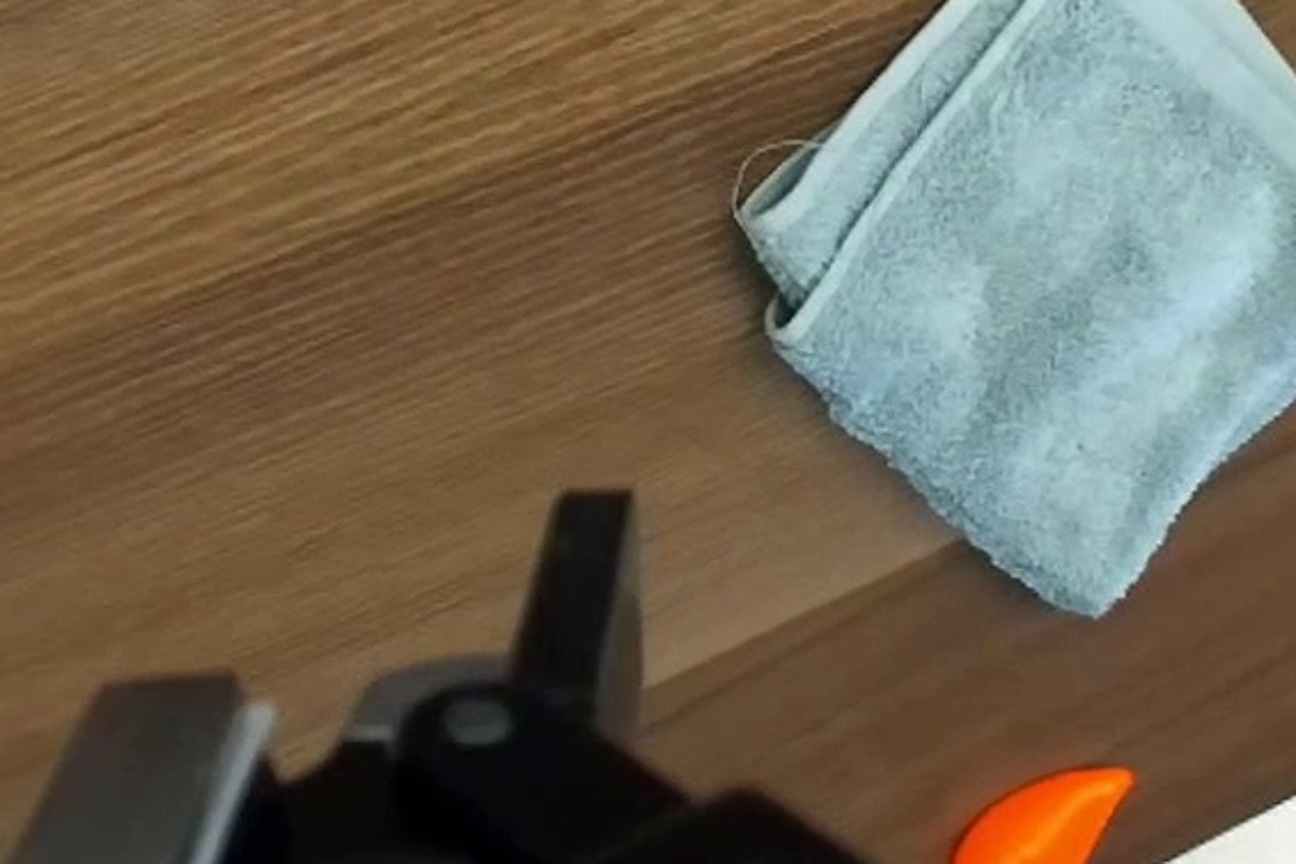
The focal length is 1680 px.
Q1. Check whether the towel measures more than 30 centimetres from side to side. (yes/no)
A1. No.

Q2. How far into the scene is the dark brown wood-grain table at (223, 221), counting from the camera? Measure in centimetres. Just the number.
A2. 46.6

Q3. Please tell me the depth of the towel as seen from the camera. Measure in centimetres. Just the number.
A3. 53.3

